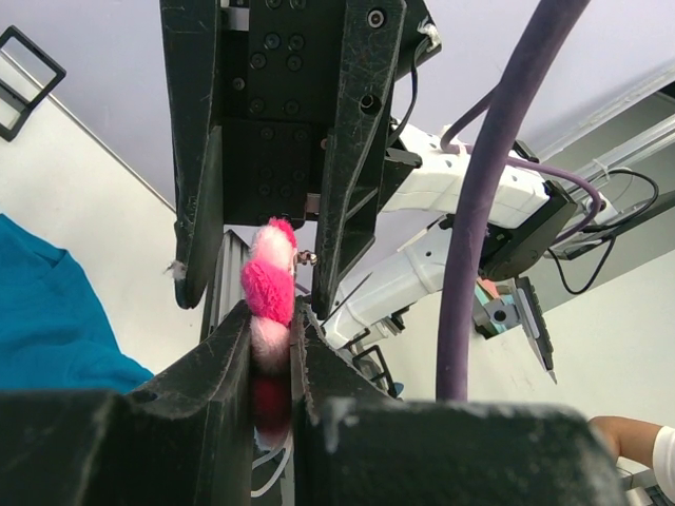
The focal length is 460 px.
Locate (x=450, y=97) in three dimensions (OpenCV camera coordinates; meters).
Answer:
(0.173, -0.241, 0.728)

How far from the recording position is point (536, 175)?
1.487 ft

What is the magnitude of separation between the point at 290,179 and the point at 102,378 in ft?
1.050

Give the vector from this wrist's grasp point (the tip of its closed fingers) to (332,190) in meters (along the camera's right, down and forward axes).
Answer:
(0.018, -0.040, 0.011)

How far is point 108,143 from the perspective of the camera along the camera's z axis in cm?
69.0

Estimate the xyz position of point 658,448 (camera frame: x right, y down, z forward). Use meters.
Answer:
(0.805, 0.493, 1.218)

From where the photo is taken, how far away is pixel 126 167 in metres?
0.655

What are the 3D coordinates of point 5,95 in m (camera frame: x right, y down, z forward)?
(-0.386, -0.185, 0.493)

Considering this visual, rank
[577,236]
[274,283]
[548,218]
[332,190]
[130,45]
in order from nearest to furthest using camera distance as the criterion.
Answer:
[274,283]
[332,190]
[548,218]
[130,45]
[577,236]

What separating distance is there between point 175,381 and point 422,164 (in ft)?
1.031

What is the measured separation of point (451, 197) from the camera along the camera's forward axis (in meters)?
0.407

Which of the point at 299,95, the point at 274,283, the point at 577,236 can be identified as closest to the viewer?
the point at 274,283

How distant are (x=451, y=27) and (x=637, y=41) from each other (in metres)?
0.349

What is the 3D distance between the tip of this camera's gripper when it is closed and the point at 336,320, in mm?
411

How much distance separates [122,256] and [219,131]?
0.427 metres

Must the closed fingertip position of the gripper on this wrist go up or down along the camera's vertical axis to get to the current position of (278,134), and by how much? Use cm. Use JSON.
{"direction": "up", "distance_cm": 7.0}

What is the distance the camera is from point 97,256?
497 mm

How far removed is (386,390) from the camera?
1.063 meters

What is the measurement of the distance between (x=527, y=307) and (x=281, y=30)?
2.195ft

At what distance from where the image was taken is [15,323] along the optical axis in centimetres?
35.6

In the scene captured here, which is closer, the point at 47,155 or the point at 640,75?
the point at 47,155

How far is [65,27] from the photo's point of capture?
585mm

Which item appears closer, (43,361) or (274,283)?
(274,283)

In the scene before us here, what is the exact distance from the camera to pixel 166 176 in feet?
2.430

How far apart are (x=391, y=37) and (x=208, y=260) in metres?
0.104

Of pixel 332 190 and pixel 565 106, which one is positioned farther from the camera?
pixel 565 106

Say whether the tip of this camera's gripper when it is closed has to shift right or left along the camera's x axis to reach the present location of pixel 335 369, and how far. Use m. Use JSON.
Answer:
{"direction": "right", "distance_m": 0.020}
